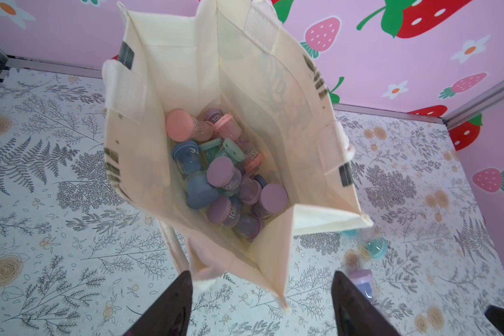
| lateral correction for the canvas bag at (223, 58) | Left |
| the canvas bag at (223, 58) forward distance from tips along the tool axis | 0.244 m |
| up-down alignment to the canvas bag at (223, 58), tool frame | Up 0.091 m |
